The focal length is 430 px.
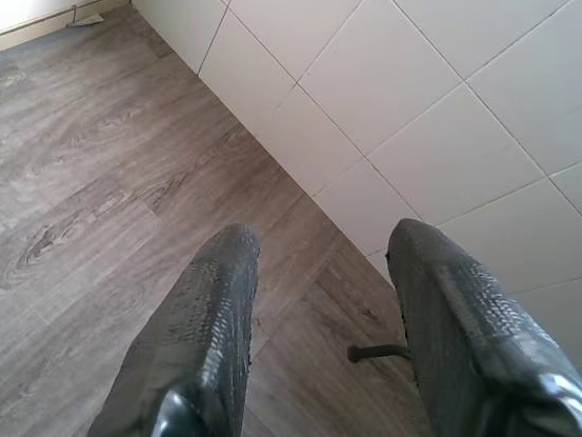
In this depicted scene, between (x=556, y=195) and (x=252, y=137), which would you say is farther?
(x=252, y=137)

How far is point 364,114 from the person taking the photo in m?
0.766

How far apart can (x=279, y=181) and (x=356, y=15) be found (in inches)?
16.07

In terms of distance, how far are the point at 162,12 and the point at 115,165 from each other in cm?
36.3

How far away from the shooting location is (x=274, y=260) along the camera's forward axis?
2.922 ft

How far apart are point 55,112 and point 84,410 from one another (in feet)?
1.712

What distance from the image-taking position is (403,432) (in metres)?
0.906

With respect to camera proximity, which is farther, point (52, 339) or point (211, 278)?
point (52, 339)

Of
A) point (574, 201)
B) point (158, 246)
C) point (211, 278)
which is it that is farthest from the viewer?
point (158, 246)

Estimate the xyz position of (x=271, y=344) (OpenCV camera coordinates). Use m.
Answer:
(-0.039, 0.243, 0.828)

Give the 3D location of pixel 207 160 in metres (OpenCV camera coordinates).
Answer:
(-0.176, -0.123, 0.898)

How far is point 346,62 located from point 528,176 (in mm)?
345

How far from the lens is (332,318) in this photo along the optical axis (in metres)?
0.912

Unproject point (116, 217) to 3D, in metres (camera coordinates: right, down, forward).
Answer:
(-0.314, -0.002, 0.762)

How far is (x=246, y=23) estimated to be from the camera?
0.793m

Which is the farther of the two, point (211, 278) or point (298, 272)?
point (298, 272)

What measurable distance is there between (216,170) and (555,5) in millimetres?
635

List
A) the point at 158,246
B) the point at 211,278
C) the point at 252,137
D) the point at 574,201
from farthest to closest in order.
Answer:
1. the point at 252,137
2. the point at 158,246
3. the point at 574,201
4. the point at 211,278

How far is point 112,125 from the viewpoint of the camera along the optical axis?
824 mm

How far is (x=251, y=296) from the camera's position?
0.283ft

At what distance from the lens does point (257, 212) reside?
0.911 m

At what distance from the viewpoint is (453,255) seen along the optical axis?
7.6 centimetres

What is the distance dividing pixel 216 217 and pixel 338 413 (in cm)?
45.9
